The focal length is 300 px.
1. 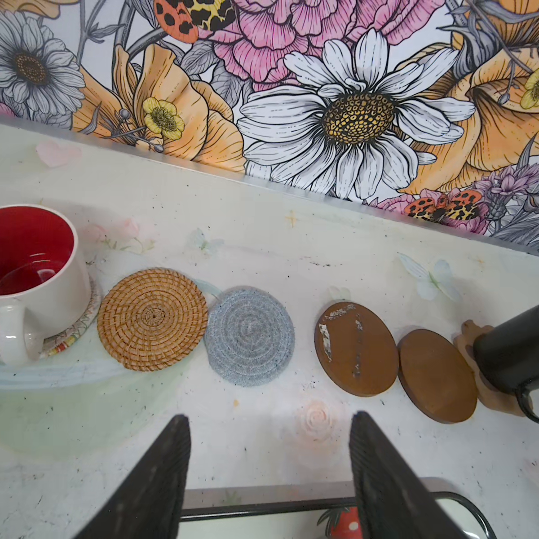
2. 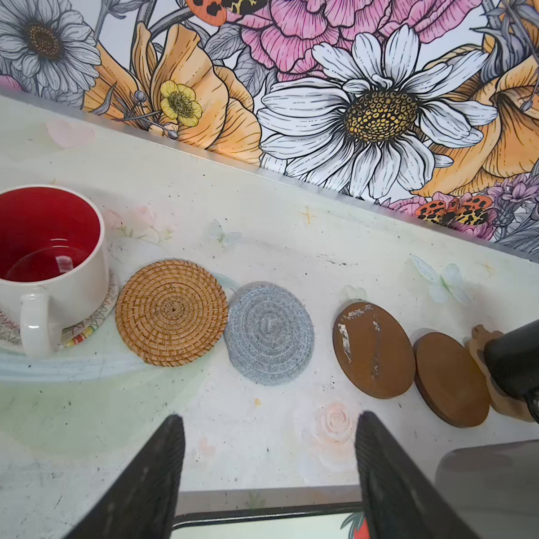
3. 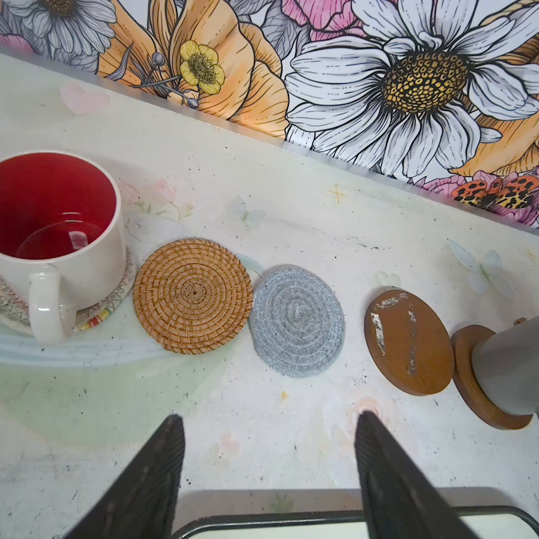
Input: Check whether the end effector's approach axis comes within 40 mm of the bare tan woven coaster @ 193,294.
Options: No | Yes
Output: No
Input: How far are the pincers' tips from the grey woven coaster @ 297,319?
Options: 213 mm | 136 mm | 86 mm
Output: 213 mm
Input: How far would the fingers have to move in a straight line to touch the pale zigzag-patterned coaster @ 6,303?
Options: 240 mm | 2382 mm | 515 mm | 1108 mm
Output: 240 mm
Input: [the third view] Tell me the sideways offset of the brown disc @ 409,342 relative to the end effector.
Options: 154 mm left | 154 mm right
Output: 154 mm right
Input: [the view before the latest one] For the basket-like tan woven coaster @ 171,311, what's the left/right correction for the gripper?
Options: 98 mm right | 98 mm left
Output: 98 mm left
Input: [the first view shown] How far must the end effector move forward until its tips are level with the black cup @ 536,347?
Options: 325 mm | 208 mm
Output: 208 mm
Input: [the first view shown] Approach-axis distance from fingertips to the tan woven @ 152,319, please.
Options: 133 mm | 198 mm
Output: 198 mm
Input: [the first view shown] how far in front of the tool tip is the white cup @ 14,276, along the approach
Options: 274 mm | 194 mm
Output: 194 mm
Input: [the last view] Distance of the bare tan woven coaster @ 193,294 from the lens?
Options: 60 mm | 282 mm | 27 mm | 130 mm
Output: 282 mm
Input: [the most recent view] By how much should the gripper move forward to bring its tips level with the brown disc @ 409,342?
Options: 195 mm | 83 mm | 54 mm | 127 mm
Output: 195 mm
